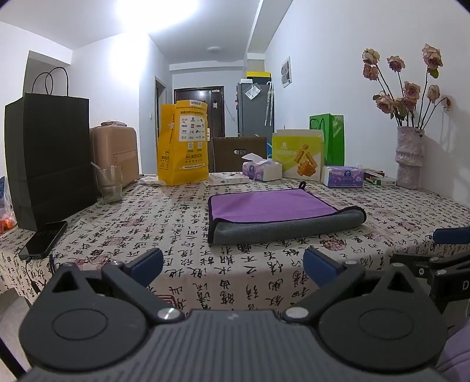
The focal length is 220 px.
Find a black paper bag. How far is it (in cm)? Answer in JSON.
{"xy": [48, 154], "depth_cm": 37.1}
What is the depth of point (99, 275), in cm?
7.9
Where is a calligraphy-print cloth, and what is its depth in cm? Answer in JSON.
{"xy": [201, 275], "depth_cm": 26.2}
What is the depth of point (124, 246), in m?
0.327
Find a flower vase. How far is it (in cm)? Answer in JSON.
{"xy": [410, 149], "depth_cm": 60.0}
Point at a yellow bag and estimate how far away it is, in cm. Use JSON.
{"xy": [181, 155], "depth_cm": 74.5}
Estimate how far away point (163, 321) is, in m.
0.055
